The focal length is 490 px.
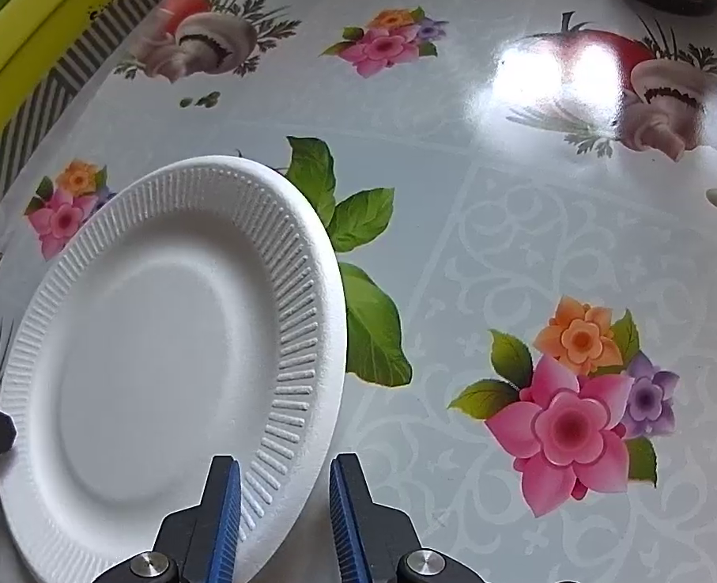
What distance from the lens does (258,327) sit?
147 mm

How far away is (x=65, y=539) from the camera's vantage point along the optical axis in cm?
13.7

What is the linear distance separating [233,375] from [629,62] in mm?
194

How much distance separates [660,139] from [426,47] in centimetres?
10.8

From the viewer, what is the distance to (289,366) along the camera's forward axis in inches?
5.11

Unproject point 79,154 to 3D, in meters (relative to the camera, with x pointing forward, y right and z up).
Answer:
(0.228, -0.149, 0.080)

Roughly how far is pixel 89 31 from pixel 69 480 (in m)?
0.36

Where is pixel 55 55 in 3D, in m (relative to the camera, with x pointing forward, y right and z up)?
(0.307, -0.234, 0.202)

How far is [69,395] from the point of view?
17.3 centimetres

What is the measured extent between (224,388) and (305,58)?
16.8 centimetres

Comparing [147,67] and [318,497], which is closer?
[318,497]

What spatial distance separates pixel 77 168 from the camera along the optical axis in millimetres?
227

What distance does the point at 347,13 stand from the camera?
233 mm

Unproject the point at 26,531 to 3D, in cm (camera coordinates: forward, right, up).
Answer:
(13.9, -12.7, -9.2)

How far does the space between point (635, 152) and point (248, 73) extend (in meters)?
0.19

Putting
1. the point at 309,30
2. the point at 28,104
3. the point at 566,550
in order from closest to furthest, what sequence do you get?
the point at 566,550, the point at 309,30, the point at 28,104

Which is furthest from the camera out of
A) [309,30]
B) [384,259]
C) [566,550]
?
[309,30]

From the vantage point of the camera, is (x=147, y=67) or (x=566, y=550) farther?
(x=147, y=67)

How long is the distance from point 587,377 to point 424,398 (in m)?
0.05

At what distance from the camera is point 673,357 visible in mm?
112

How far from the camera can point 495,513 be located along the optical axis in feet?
0.36

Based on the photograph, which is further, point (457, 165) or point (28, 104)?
point (28, 104)

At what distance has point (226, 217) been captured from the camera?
6.46 inches
